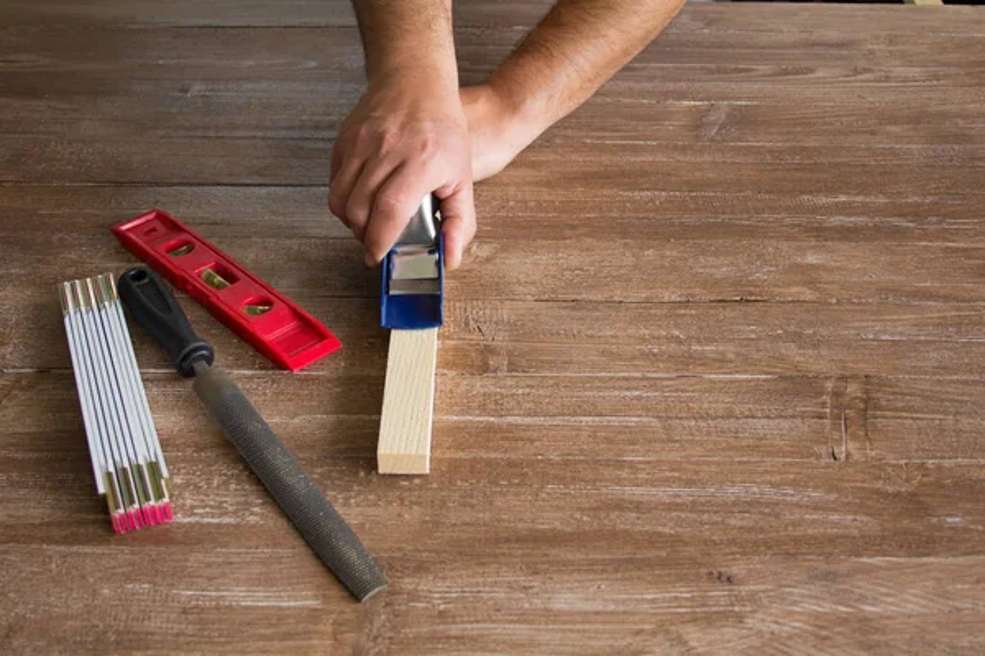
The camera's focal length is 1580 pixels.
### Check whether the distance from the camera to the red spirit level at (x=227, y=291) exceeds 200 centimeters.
No.

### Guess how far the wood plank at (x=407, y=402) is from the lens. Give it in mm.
About 1238 millimeters.

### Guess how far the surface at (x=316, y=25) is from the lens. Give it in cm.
About 175.9 centimeters.

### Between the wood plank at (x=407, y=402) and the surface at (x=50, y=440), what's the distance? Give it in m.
About 0.279 meters.

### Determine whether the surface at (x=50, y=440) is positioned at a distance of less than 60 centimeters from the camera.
No.

